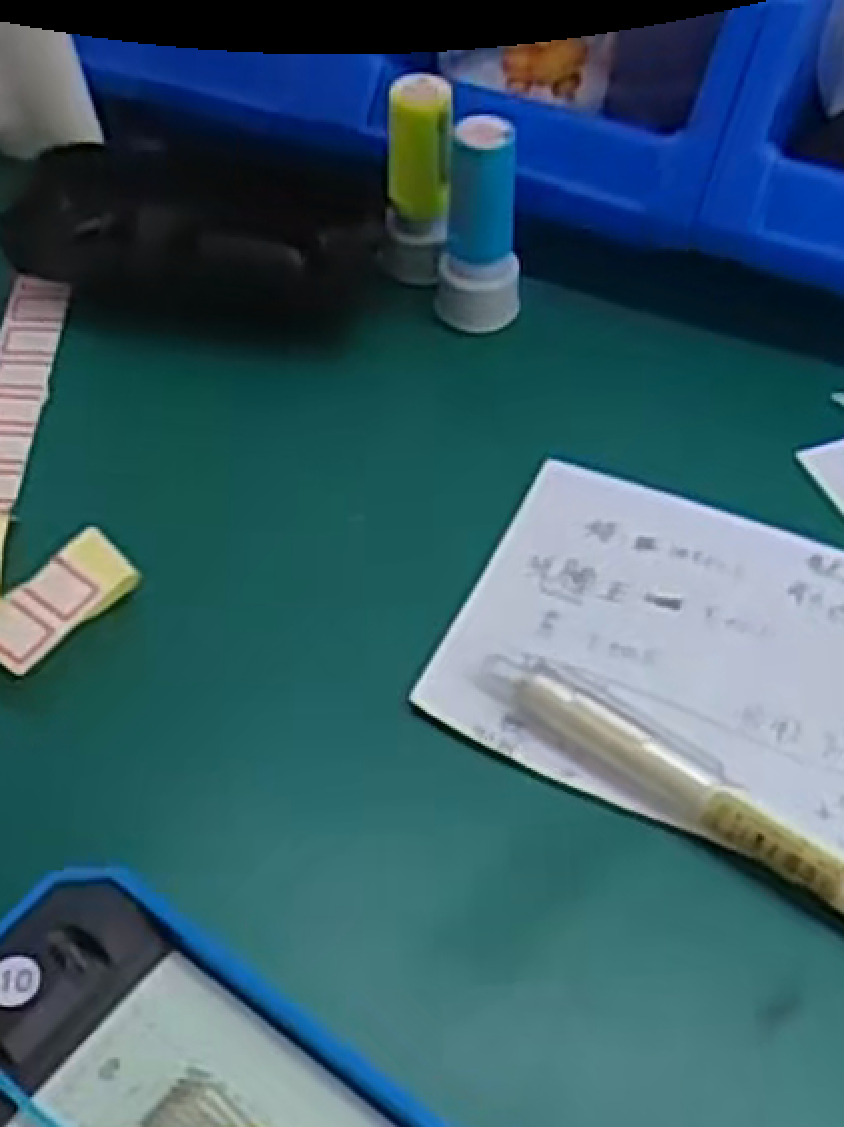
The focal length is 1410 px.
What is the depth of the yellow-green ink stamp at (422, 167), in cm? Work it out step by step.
Edges: (420, 72), (415, 285)
True span ≈ 6.3 cm
Span in the image = √((420 - 415)² + (285 - 72)²) = 213 px
Distance = focal length × true span / span in the image = 1410 × 6.3 / 213 = 41.7 cm
